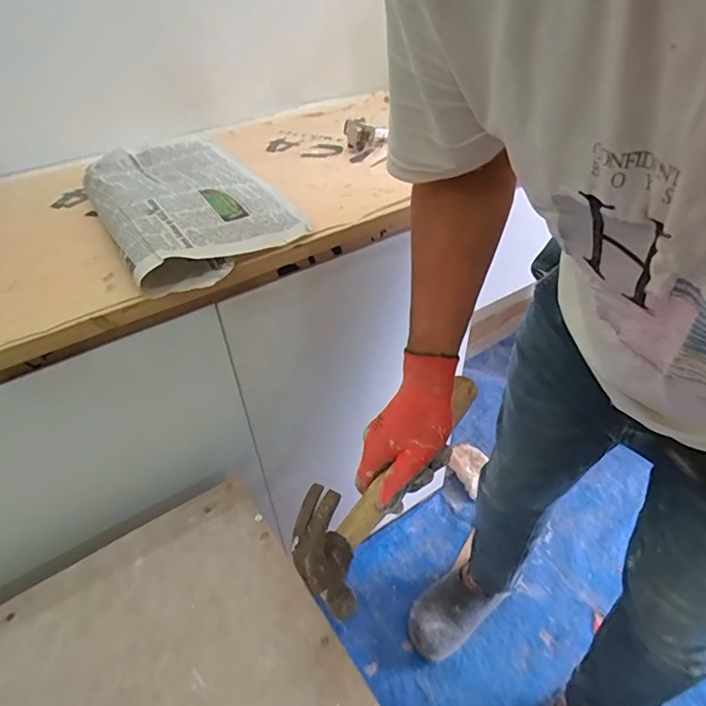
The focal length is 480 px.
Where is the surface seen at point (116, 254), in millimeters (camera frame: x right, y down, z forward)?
(-250, -105, 502)

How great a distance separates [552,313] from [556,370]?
6.9cm

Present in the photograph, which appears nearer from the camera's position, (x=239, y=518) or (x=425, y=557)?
(x=239, y=518)

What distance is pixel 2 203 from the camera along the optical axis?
60.2cm

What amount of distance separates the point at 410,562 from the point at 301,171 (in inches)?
35.01

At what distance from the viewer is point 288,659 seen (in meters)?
0.443

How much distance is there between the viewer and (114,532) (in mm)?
594

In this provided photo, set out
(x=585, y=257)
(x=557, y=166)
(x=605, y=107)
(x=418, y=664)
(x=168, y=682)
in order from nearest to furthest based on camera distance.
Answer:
(x=605, y=107) → (x=557, y=166) → (x=585, y=257) → (x=168, y=682) → (x=418, y=664)

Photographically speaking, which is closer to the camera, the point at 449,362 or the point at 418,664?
the point at 449,362

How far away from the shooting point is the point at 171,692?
42.6 cm

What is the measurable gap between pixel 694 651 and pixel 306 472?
1.790ft

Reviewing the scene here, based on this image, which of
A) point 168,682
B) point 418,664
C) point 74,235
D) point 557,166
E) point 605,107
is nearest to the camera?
point 605,107

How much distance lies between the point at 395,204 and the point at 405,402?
0.791 ft

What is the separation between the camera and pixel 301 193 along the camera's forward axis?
591 millimetres

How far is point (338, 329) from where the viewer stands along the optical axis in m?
0.637

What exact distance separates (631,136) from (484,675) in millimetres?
1037

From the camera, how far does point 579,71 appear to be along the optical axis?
224 mm

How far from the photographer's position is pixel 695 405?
1.116ft

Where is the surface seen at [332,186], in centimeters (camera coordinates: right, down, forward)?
(-2.6, -21.4, 61.3)

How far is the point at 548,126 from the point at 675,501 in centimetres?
48.0

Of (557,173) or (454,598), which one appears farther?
(454,598)

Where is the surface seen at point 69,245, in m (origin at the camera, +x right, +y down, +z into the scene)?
(-0.309, -0.118, 0.517)

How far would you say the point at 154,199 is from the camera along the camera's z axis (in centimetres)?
50.6
